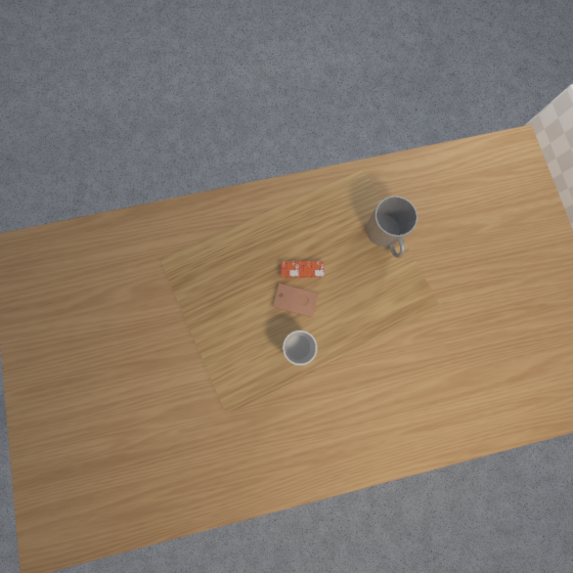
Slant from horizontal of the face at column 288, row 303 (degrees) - 1 degree
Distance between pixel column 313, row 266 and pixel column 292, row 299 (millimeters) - 87 mm
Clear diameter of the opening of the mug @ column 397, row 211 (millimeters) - 82 mm
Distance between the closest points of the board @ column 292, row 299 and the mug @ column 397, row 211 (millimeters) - 173 mm
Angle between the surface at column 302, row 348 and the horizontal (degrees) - 0 degrees
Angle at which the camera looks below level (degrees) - 80 degrees
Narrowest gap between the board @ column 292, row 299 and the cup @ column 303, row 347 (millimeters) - 41 mm
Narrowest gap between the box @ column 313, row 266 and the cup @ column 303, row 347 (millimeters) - 123 mm
